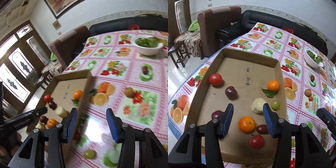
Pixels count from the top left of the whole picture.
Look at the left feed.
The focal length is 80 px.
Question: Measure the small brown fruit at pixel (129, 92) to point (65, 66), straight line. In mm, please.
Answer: Around 1454 mm.

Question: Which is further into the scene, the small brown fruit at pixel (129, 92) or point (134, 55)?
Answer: Point (134, 55) lies farther out.

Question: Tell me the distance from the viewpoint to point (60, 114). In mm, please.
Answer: Approximately 212 mm.

